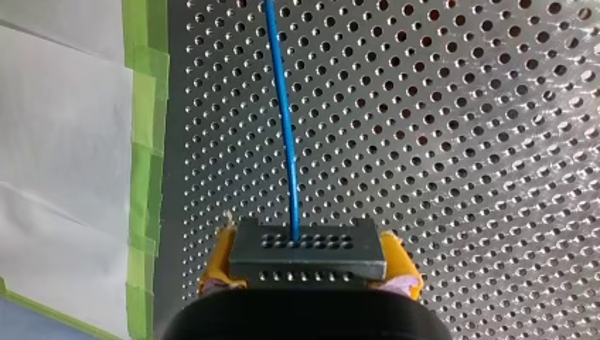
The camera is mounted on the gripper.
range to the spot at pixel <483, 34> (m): 0.325
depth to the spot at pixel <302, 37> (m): 0.368
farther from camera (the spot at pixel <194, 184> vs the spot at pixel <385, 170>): spot at pixel <194, 184>
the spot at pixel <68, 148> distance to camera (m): 0.523
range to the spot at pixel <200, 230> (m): 0.503
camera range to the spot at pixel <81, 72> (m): 0.462
